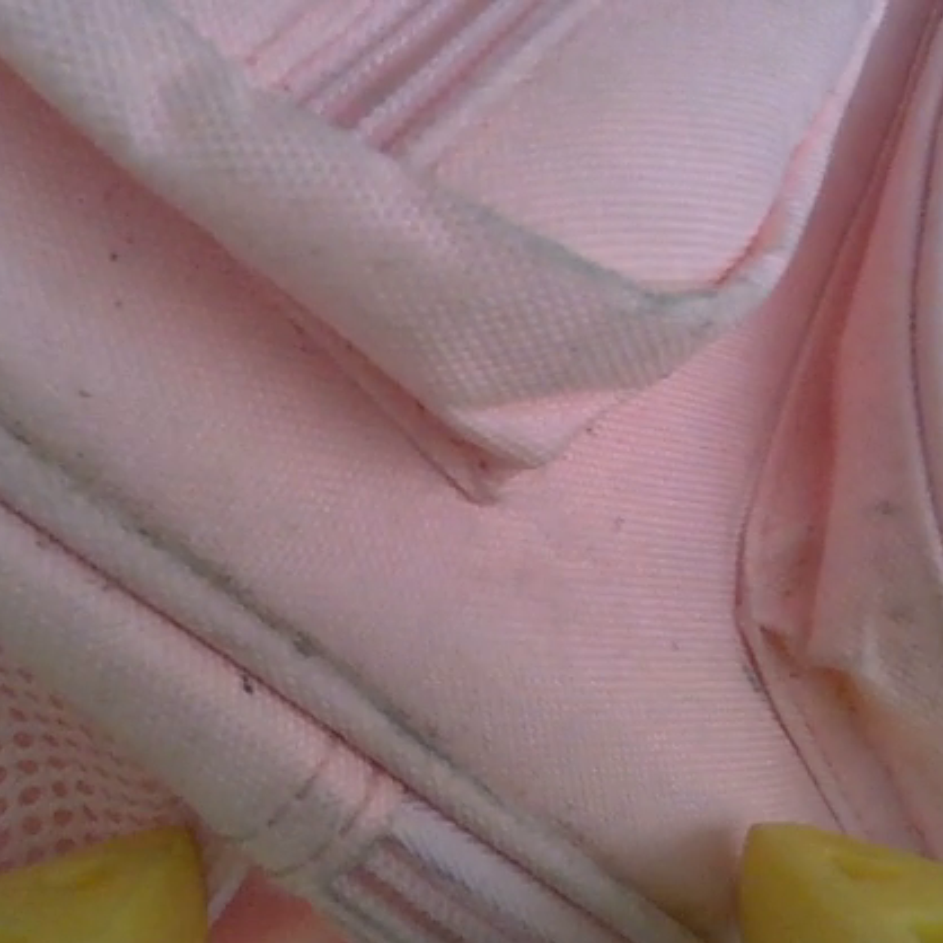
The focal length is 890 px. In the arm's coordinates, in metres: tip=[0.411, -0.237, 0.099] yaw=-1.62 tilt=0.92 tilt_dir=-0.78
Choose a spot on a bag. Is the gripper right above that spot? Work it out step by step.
Bag: at (592, 565)
Where the gripper would land: (471, 870)
Error right in the picture ≈ 0.009 m
Error up in the picture ≈ 0.033 m
Picture right, in the arm's axes = (cos(yaw), sin(yaw)) = (cos(-1.62), sin(-1.62)) = (-0.049, -0.999)
Picture up, in the arm's axes = (-sin(yaw), cos(yaw)) = (0.999, -0.049)
Move = error right × picture right + error up × picture up = 0.009 × (-0.049, -0.999) + 0.033 × (0.999, -0.049) = (0.033, -0.011) m
Target = tip + move = (0.411, -0.237) + (0.033, -0.011) = (0.444, -0.248) m
Length of the move = √(0.033² + (-0.011)²) = 0.035 m
Lined up (within 0.02 m)? 0.035 ≥ 0.02, so no
